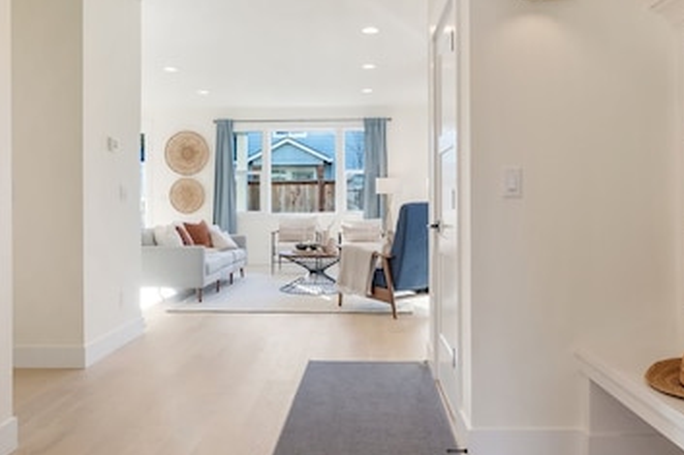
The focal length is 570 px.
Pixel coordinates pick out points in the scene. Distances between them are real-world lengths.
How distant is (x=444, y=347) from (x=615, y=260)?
116 centimetres

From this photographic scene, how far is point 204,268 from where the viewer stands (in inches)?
237

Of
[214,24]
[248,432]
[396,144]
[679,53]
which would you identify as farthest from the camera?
[396,144]

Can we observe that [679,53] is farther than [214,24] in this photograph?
No

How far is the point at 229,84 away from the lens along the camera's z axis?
737 centimetres

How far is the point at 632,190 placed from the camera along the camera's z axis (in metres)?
2.24

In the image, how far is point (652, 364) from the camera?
2.08m

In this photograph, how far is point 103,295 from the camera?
12.6 ft

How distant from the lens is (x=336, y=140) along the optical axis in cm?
936

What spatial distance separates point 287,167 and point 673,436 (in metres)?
8.23

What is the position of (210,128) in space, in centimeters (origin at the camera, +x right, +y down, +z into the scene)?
(-219, -166, 938)

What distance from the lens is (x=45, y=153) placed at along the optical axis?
3.53m

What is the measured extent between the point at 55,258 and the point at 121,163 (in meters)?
0.86

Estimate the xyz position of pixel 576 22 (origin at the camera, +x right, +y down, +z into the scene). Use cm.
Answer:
(92, -81, 219)

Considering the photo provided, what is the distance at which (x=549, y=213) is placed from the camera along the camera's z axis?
2.25 metres

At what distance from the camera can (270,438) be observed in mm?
2572

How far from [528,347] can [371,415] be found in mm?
931

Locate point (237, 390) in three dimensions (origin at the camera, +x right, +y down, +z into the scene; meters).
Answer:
(-0.58, 0.89, 3.23)

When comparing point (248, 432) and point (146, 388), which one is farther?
point (146, 388)

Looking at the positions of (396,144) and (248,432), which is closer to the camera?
(248,432)

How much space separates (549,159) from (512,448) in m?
1.13

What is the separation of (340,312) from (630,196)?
11.7ft

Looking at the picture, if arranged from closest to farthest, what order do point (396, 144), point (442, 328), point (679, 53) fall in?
point (679, 53)
point (442, 328)
point (396, 144)
